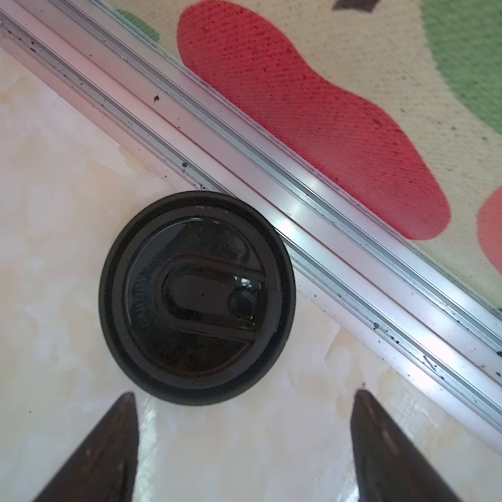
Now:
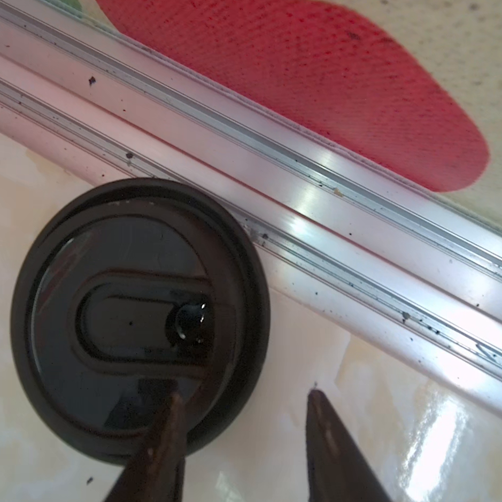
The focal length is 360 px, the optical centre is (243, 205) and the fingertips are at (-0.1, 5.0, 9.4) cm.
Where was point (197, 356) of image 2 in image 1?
[245, 326]
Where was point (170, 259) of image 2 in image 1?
[238, 255]
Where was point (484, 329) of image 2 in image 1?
[434, 346]
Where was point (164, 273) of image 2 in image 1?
[233, 264]
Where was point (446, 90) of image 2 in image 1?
[429, 169]
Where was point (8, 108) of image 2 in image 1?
[95, 107]
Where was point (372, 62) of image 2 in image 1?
[385, 140]
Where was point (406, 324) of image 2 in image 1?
[375, 331]
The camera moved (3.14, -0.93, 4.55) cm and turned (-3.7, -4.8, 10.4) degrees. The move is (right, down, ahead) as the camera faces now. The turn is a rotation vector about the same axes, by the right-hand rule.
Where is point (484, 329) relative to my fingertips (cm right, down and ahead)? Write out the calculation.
Same point in image 1: (434, 346)
Lens distortion: small, but non-square pixels can throw off triangulation
Depth ≈ 14.1 cm
Right of the camera ≈ 9.4 cm
Down from the camera ≈ 4.6 cm
From the fingertips = (right, down, depth) − fingertips = (9.4, 4.6, 14.1) − (-0.1, 5.0, 9.4) = (9.5, -0.4, 4.7) cm
Between the fingers? no
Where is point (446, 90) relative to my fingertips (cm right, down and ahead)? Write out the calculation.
Same point in image 1: (429, 169)
Lens distortion: small, but non-square pixels can throw off triangulation
Depth ≈ 10.5 cm
Right of the camera ≈ 5.9 cm
Down from the camera ≈ -3.2 cm
From the fingertips = (right, down, depth) − fingertips = (5.9, -3.2, 10.5) − (-0.1, 5.0, 9.4) = (6.0, -8.2, 1.1) cm
Between the fingers? no
